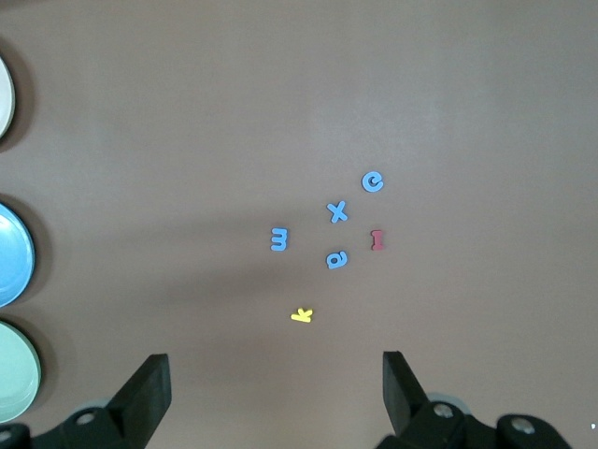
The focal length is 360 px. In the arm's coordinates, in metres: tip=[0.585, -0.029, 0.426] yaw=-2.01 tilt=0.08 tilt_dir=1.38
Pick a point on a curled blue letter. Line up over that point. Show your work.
Curled blue letter: at (337, 259)
Where the gripper would land: (311, 227)
Error right in the image ≈ 0.044 m
Error up in the image ≈ -0.053 m
Image right, in the arm's axes = (cos(yaw), sin(yaw)) = (cos(-2.01), sin(-2.01)) = (-0.425, -0.905)
Image up, in the arm's axes = (-sin(yaw), cos(yaw)) = (0.905, -0.425)
Move = error right × image right + error up × image up = 0.044 × (-0.425, -0.905) + (-0.053) × (0.905, -0.425) = (-0.067, -0.017) m
Target = tip + move = (0.585, -0.029) + (-0.067, -0.017) = (0.518, -0.046) m
Distance to move = √((-0.067)² + (-0.017)²) = 0.069 m
Lined up before moving (within 0.02 m)? 0.069 ≥ 0.02, so no
